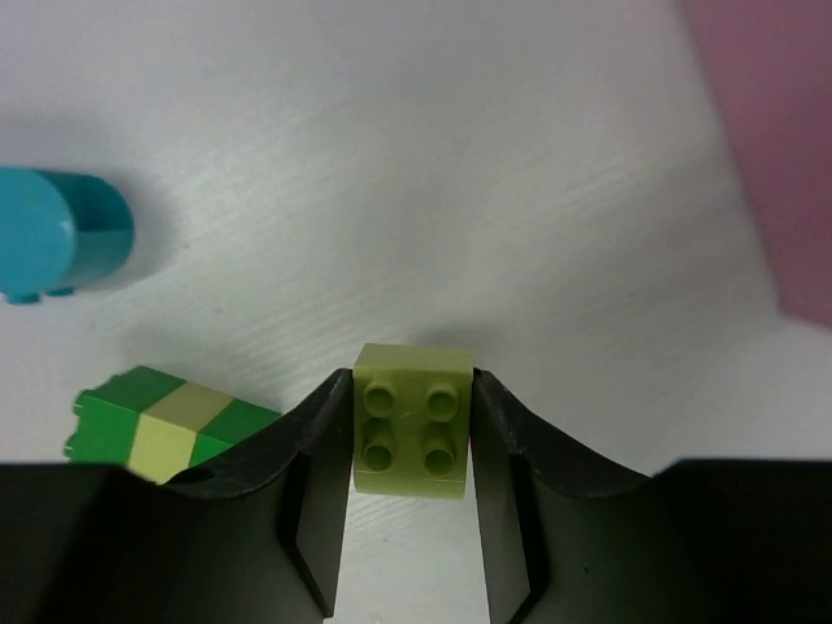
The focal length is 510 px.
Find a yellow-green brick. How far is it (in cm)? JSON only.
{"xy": [412, 419], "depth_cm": 13.6}
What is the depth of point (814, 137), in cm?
15.8
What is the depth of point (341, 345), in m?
0.183
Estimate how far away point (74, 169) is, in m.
0.174
